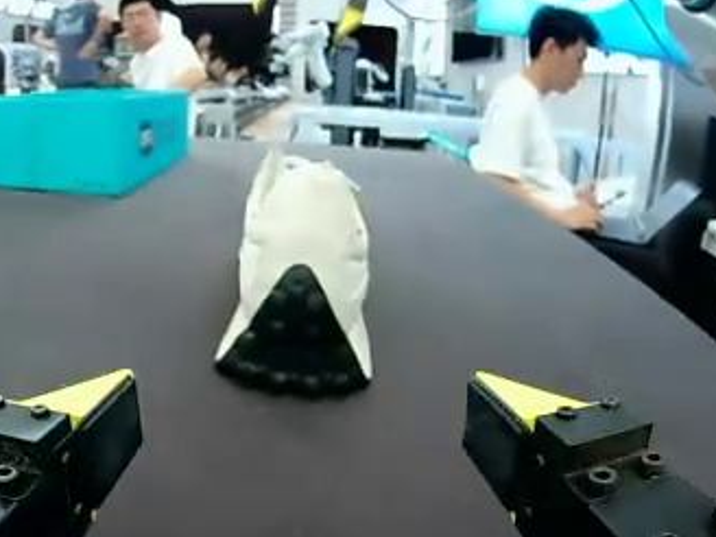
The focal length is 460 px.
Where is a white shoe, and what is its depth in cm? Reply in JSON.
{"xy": [297, 335], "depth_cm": 23.7}
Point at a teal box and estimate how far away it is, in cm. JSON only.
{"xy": [84, 140], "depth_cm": 59.1}
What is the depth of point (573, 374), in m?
0.266
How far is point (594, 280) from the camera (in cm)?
42.3
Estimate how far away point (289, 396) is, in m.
0.246
